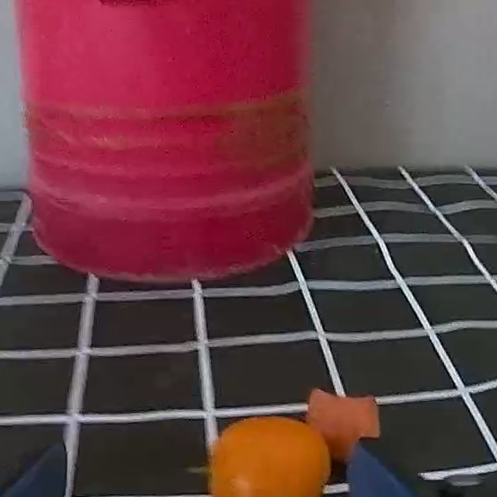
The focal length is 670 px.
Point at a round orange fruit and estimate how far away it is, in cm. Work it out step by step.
Position in the image: (270, 466)
Opposite edges: (209, 472), (329, 472)
Size in pixels = 329 - 209 = 120 px
Real size ~ 3.2 cm
Depth = focal length * real size / size in pixels = 670 * 3.2 / 120 = 17.9 cm
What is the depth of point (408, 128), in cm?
43.0
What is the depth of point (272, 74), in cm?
28.1
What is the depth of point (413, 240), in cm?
32.7
